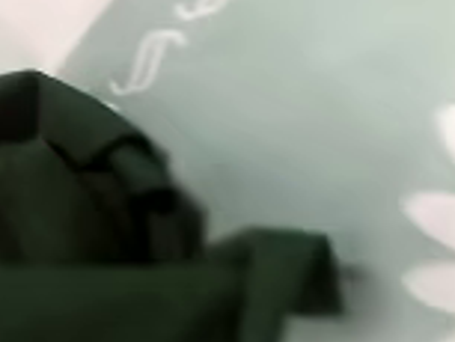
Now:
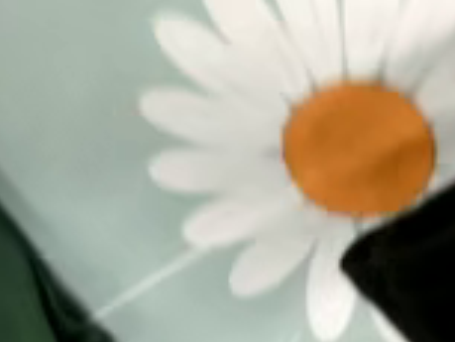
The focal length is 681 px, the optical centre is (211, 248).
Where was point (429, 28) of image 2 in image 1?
out of view
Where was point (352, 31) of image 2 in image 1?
out of view
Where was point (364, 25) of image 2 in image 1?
out of view
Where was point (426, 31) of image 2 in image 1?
out of view
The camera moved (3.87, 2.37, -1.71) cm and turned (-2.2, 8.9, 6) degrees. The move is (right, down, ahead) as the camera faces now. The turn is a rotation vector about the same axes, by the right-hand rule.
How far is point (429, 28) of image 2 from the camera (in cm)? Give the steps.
Match in image 1: out of view, so can't triangulate
Estimated depth ≈ 15.9 cm
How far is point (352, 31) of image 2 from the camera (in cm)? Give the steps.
Match in image 1: out of view, so can't triangulate
Estimated depth ≈ 16.6 cm
